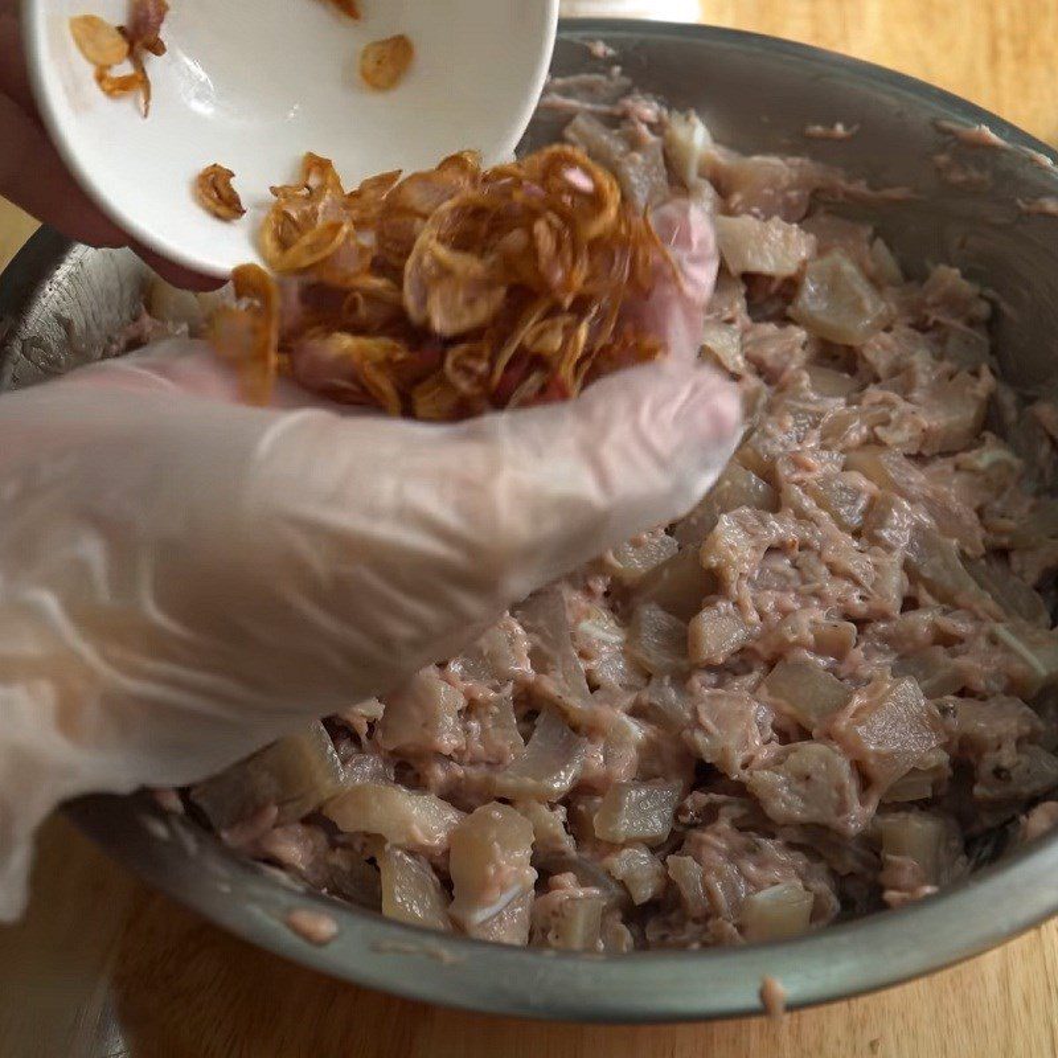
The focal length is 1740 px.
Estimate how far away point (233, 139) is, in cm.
37.8
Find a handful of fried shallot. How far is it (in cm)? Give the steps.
Position in the image: (442, 284)
Opposite edges: (216, 316), (668, 265)
Size in the image = √((668 - 216)² + (316 - 265)²) = 455 px
True size ≈ 9.0 cm
Depth = focal length × true size / size in the image = 1740 × 9.0 / 455 = 34.4 cm
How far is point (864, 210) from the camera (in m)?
0.45
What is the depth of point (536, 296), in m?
0.34
